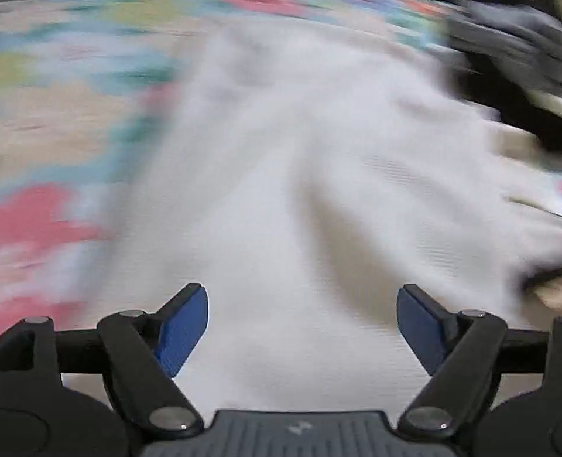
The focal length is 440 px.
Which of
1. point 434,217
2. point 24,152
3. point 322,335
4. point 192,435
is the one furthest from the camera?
point 24,152

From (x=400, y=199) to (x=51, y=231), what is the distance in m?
0.254

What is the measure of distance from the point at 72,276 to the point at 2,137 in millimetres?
213

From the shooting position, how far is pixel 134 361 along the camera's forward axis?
8.3cm

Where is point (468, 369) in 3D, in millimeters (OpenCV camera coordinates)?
(36, 28, 77)

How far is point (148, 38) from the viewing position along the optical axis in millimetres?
556

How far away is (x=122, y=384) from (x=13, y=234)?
0.898ft

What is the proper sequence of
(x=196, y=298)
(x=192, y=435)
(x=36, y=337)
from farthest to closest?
(x=196, y=298), (x=36, y=337), (x=192, y=435)

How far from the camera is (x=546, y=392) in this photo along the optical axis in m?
0.064

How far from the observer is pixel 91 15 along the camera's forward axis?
62.1 cm

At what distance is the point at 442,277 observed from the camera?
9.78 inches

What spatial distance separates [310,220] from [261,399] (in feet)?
0.384

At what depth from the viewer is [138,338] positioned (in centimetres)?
9.2

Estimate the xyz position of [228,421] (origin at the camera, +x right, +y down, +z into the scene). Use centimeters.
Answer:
(-0.9, 3.2, 6.7)

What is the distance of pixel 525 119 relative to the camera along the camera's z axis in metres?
0.463

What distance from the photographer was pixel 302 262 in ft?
0.838

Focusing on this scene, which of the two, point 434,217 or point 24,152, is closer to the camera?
point 434,217

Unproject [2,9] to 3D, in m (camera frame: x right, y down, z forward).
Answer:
(-0.542, -0.402, 0.636)

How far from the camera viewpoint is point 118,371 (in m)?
0.079

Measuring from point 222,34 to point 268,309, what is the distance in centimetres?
41.8

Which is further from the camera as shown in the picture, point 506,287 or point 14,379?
point 506,287

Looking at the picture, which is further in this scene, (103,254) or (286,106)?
(286,106)

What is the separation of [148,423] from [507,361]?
0.077 metres
